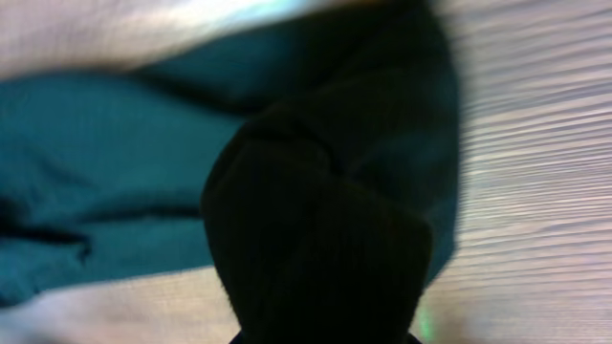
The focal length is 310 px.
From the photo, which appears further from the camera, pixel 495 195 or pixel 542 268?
pixel 542 268

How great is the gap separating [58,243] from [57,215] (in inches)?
1.28

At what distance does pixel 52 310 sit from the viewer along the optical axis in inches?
14.57

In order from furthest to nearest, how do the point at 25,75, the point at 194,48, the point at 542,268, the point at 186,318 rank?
the point at 542,268 → the point at 25,75 → the point at 194,48 → the point at 186,318

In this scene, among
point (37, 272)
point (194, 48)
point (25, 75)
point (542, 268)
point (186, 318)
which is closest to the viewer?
point (186, 318)

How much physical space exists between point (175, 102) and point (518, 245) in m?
0.23

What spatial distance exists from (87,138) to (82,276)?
177 millimetres

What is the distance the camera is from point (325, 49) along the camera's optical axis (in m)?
0.14

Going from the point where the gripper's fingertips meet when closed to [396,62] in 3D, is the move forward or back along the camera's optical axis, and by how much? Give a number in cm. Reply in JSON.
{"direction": "forward", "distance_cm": 4.1}

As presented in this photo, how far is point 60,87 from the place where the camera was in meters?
0.17

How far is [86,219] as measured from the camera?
243 mm

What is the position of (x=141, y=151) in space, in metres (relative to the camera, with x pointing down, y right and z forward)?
(-0.012, -0.102, 0.194)

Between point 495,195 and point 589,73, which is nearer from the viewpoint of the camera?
point 589,73

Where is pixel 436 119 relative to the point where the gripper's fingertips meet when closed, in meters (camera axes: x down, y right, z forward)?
(-0.059, 0.064, 0.054)

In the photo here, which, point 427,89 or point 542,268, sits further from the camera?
point 542,268

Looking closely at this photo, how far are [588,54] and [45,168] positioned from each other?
1.032 ft

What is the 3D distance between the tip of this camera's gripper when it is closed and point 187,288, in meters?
0.24

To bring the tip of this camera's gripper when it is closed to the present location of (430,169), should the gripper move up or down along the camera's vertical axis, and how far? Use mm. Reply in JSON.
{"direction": "up", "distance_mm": 35}

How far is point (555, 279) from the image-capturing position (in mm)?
221

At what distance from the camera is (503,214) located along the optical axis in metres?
0.19

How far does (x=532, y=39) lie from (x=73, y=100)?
0.23 meters

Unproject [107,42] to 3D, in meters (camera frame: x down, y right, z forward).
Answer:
(-0.064, -0.098, 0.154)

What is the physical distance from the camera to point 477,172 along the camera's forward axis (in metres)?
0.17

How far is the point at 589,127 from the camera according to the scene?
14.9 centimetres

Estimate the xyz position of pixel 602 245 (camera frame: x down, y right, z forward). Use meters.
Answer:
(0.047, 0.190, 0.195)

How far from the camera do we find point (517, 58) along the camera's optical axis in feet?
0.44
